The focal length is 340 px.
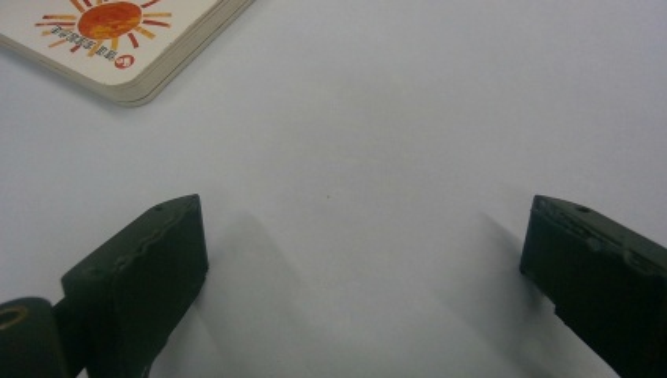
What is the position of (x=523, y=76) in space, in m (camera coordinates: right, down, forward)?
(0.075, -0.044, 0.133)

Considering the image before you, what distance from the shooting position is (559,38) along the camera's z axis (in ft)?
0.468

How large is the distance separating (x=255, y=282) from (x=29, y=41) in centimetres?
13.3

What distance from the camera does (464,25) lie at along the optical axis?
146mm

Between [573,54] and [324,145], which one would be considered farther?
[573,54]

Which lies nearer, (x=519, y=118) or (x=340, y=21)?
(x=519, y=118)

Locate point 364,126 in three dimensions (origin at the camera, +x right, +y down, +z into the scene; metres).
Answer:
(0.011, -0.022, 0.121)

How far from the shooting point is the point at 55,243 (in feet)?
0.332

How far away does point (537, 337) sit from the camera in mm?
89

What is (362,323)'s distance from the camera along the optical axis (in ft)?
0.298

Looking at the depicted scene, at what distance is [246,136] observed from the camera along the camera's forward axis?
0.119 metres

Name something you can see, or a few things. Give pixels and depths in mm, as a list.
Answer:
- book (125, 40): 130 mm

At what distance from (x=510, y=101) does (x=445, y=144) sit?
1.31 inches

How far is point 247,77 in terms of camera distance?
0.132 metres

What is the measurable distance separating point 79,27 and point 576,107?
0.193 metres

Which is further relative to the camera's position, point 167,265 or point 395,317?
point 395,317

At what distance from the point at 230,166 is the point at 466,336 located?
0.284ft

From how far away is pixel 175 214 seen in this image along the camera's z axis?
7.6 cm
